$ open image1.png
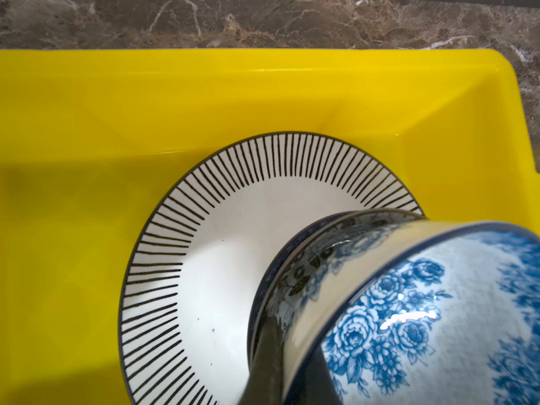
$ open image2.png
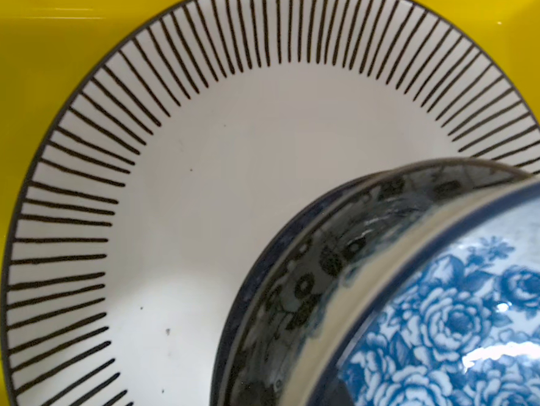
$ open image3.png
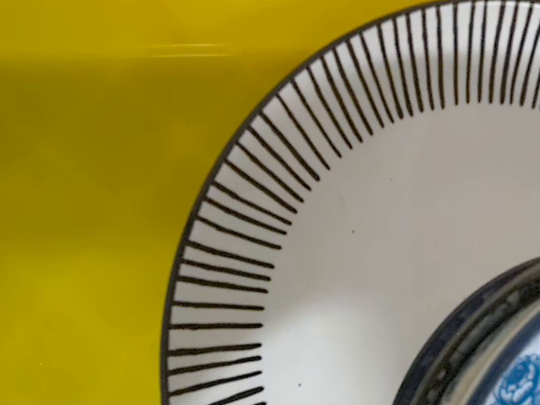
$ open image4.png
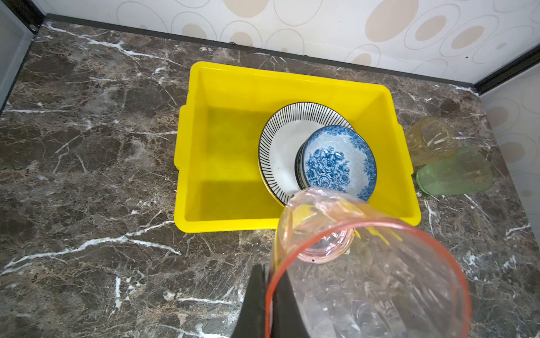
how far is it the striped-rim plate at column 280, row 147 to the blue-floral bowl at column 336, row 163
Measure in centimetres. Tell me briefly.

Best guess: 10.1 centimeters.

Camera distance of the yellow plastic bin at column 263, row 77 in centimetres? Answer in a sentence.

The camera is 31.7 centimeters from the yellow plastic bin at column 263, row 77.

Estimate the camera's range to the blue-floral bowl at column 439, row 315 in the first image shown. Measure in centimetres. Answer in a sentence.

It's roughly 11.0 centimeters from the lens.

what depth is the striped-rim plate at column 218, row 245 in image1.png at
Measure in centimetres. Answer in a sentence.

I'd say 15.8 centimeters.

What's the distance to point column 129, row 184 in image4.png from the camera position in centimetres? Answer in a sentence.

It's about 32.3 centimeters away.

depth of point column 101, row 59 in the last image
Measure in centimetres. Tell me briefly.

Close to 37.8 centimeters.

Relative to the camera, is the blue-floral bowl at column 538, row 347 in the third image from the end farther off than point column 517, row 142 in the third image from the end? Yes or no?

no

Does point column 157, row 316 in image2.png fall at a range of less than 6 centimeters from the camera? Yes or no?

no

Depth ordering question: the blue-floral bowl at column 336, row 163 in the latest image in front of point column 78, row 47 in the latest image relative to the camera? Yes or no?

yes

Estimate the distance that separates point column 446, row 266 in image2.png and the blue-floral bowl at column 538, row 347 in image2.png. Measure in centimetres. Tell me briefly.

Roughly 4.1 centimeters.

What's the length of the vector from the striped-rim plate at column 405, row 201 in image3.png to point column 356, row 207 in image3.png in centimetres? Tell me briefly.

1.7 centimeters or so.

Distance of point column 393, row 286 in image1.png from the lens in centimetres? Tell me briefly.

11.3 centimeters, roughly.

